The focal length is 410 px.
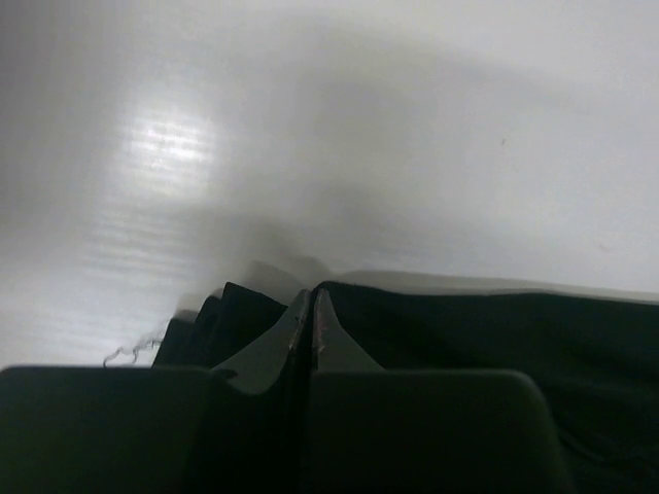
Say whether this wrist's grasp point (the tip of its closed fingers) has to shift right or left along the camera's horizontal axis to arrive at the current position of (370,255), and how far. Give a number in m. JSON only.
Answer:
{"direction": "right", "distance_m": 0.023}

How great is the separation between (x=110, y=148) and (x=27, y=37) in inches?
1.57

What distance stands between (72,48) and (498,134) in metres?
0.159

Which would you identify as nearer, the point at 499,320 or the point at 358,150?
the point at 358,150

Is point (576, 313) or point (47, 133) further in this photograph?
point (576, 313)

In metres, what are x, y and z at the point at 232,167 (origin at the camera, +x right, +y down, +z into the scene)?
(-0.036, -0.031, 0.151)

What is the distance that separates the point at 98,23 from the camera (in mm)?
130

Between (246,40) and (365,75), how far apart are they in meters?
0.044

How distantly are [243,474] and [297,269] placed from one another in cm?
11.9

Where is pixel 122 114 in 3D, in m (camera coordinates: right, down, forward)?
(-0.072, -0.047, 0.139)

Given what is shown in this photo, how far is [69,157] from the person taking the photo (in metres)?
0.140

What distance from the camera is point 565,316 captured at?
191 millimetres

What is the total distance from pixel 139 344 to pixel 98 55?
10.7 cm

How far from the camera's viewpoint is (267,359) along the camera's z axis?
84mm

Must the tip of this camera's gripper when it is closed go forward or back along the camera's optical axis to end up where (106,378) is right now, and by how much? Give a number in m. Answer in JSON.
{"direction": "back", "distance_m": 0.116}

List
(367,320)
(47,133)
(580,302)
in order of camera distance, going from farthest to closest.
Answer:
1. (580,302)
2. (367,320)
3. (47,133)

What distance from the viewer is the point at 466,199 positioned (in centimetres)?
17.2

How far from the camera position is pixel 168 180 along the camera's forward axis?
0.485 feet

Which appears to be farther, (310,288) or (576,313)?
(576,313)

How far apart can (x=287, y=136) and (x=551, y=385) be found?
0.549 feet

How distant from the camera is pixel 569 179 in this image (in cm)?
17.8

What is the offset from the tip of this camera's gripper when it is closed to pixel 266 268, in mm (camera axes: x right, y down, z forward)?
(-20, -10, 14)

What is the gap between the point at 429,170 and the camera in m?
0.165

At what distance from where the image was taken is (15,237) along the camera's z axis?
0.144m

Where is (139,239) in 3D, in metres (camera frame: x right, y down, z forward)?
(-0.072, -0.004, 0.152)

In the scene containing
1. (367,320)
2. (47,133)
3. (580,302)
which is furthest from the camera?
(580,302)

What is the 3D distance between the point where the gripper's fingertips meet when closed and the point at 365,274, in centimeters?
3.2
